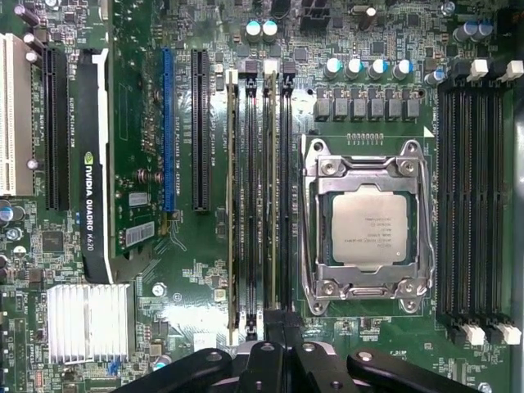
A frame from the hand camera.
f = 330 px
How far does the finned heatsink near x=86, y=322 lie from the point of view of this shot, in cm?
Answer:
17.8 cm
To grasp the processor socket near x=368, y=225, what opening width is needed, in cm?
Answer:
4.5 cm
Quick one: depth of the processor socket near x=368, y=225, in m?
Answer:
0.184 m
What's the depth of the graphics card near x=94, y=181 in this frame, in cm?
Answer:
11.8 cm
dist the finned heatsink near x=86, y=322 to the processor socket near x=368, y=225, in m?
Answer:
0.166 m
